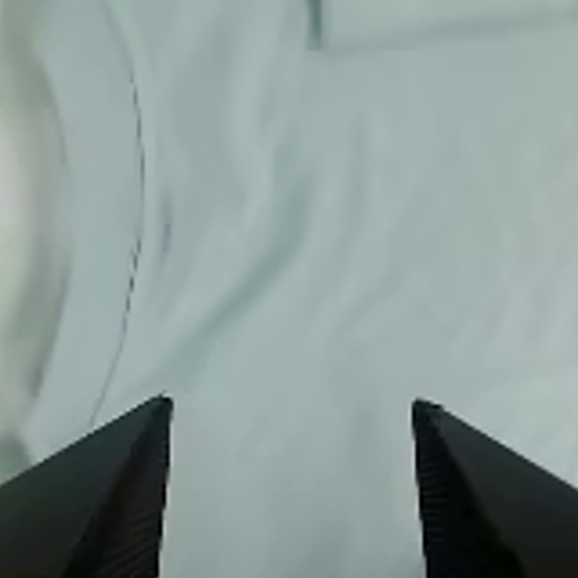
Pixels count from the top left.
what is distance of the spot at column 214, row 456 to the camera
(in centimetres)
roughly 34 centimetres
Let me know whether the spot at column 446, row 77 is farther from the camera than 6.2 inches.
yes
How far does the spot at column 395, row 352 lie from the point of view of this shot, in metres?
roughly 0.37 metres
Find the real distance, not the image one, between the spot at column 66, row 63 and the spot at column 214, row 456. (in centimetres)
roughly 17 centimetres
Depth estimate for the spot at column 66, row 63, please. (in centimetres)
roughly 24 centimetres
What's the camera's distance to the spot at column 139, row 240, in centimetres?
roughly 28 centimetres
